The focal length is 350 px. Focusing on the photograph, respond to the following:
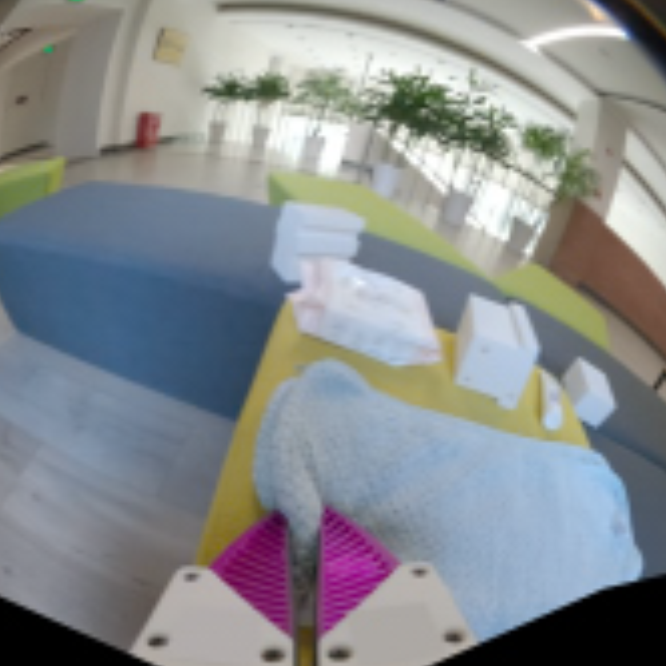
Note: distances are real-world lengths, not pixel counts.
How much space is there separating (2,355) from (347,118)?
6.12 metres

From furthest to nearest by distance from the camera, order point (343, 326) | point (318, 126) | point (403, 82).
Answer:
1. point (318, 126)
2. point (403, 82)
3. point (343, 326)

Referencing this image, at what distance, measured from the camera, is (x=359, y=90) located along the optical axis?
4974mm

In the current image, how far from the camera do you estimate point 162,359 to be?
643mm

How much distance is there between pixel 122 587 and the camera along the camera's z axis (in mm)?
378

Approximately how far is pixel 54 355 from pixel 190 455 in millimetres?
502

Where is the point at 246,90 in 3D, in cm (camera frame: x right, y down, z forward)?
(-140.9, -458.3, 519.6)

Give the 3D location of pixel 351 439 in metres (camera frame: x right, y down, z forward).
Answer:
(0.012, 0.066, 0.214)

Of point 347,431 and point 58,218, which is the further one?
point 58,218

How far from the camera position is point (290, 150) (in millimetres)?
5739

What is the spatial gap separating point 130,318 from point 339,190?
99.4 cm

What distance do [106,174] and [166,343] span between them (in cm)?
341.5

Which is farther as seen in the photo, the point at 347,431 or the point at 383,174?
the point at 383,174

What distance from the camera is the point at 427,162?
14.766ft

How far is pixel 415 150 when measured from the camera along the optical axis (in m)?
4.44

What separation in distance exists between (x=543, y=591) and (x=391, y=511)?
13.7 centimetres

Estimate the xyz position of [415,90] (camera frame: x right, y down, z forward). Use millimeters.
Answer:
(1024, -2812, 3208)

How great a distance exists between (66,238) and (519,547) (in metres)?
0.78

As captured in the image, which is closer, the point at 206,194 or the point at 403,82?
the point at 206,194

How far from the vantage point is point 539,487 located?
0.747ft

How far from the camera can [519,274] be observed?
1206 mm

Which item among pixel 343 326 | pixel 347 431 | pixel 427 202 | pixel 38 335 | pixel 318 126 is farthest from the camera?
pixel 318 126

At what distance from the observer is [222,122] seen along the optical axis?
531.4 cm
